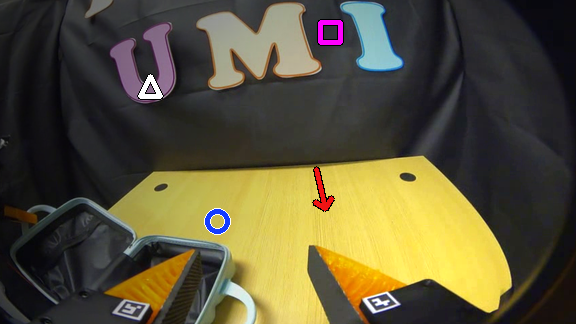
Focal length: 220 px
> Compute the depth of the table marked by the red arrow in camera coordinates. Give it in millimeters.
That's 563 mm.
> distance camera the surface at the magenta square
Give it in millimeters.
Around 600 mm.
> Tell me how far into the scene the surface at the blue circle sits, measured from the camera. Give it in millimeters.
It's about 531 mm away.
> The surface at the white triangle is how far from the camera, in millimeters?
I'd say 603 mm.
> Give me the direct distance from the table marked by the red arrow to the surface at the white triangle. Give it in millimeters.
Just about 731 mm.
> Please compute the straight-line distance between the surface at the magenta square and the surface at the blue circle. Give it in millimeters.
760 mm
